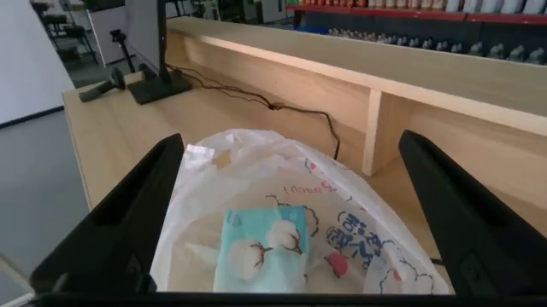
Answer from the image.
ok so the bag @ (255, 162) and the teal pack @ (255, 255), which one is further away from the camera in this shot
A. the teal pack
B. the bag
B
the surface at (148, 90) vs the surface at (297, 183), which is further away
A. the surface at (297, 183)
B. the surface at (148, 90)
B
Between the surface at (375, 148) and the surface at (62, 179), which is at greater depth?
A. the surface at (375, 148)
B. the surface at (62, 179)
B
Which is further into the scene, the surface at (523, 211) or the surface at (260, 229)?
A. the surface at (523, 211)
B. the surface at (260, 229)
A
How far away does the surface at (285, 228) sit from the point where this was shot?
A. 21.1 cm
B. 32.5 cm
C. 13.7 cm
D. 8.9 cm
B
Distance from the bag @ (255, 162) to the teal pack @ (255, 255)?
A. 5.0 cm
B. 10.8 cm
B
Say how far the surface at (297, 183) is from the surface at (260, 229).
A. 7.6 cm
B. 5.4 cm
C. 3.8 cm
A
